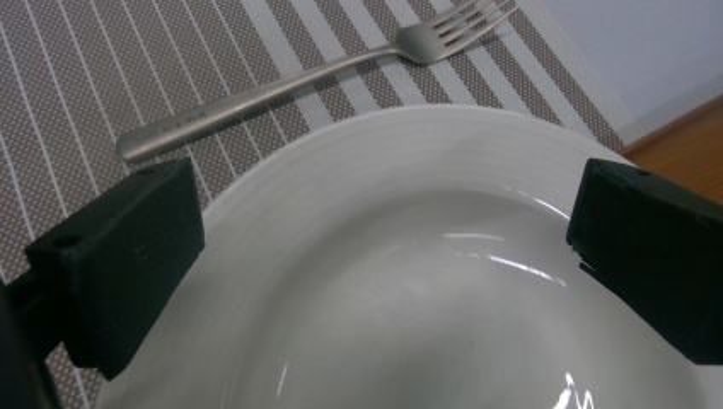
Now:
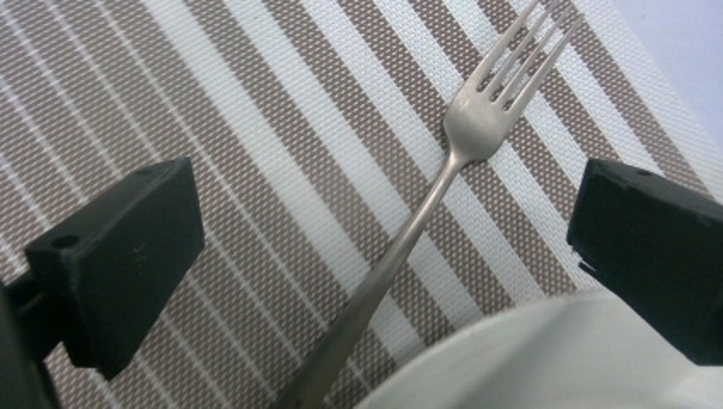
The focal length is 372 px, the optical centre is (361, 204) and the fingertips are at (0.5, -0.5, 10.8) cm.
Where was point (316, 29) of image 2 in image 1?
out of view
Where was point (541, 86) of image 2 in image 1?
[481, 38]
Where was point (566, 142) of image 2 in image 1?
[498, 75]
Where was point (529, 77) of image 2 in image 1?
[472, 31]
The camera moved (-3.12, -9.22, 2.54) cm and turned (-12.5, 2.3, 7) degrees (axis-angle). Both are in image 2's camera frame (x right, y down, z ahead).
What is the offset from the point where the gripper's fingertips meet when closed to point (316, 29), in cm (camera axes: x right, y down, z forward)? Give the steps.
In image 1: out of view, so can't triangulate
Depth ≈ 12.7 cm
Right of the camera = (x - centre x) * depth / focal length = (316 - 361) * 12.7 / 372 = -1.5 cm
Down from the camera = (y - centre y) * depth / focal length = (29 - 204) * 12.7 / 372 = -6.0 cm
Offset = (right, down, depth) - fingertips = (-1.5, -6.0, 12.7) - (0.5, -0.5, 10.8) = (-2.0, -5.5, 1.9) cm
Between the fingers? no
